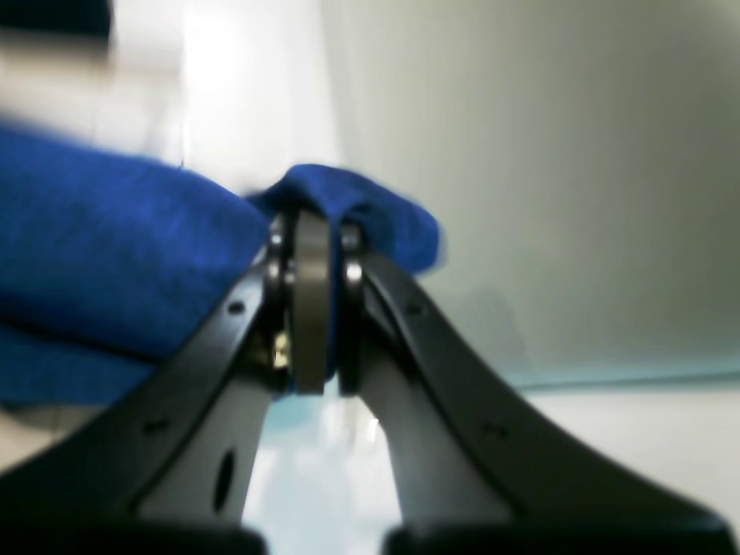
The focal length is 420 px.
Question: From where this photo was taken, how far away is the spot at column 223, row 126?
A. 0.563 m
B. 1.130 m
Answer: A. 0.563 m

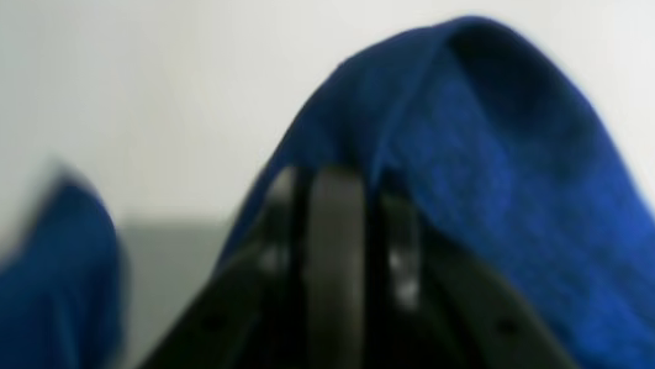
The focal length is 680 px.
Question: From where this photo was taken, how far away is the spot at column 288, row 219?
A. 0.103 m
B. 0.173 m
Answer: A. 0.103 m

